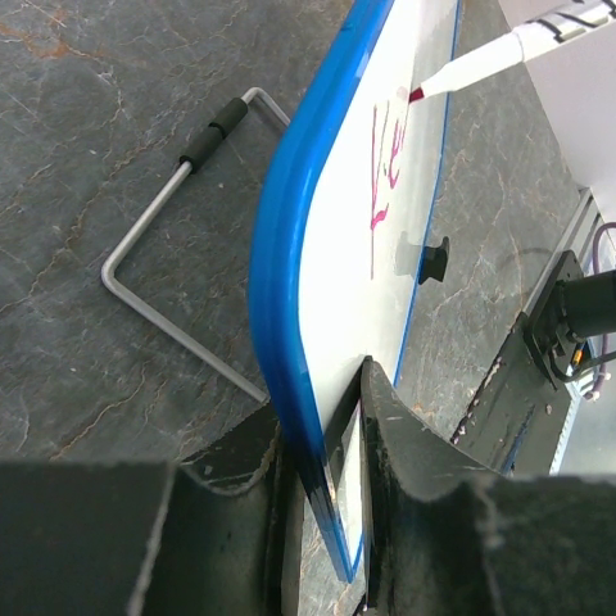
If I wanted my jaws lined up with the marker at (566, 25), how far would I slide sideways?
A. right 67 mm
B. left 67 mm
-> A
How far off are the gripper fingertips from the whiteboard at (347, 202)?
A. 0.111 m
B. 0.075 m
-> B
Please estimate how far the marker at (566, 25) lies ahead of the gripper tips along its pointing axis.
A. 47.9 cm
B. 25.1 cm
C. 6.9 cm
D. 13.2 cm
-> C
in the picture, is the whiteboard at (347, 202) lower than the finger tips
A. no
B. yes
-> A
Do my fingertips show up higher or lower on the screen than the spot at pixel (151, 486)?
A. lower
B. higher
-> B
